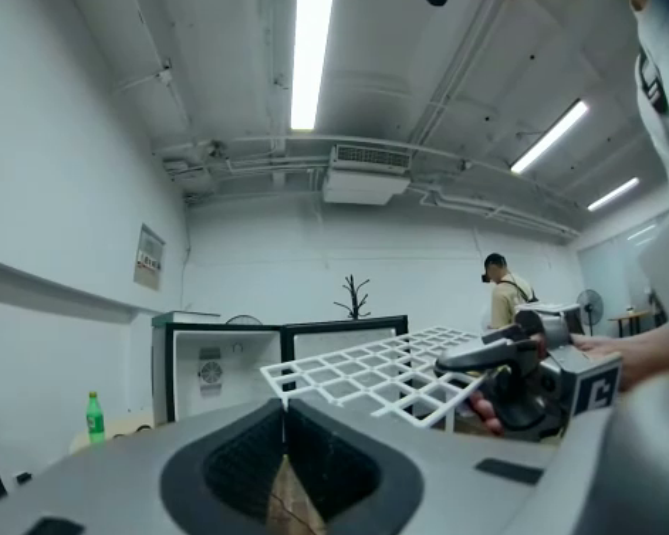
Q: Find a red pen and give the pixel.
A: I don't see the red pen anywhere in the frame.
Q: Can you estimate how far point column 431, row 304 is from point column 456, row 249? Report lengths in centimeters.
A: 101 cm
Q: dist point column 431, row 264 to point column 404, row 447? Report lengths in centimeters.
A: 317 cm
